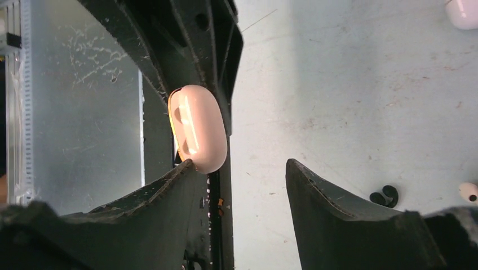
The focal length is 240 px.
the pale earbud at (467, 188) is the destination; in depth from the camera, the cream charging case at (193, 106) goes farther
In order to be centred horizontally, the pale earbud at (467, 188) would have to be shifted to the left.
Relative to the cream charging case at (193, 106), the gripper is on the right.
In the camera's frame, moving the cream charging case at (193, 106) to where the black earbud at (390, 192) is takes 18 centimetres right, 7 centimetres down and 10 centimetres forward.
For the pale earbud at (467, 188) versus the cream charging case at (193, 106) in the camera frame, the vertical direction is down.
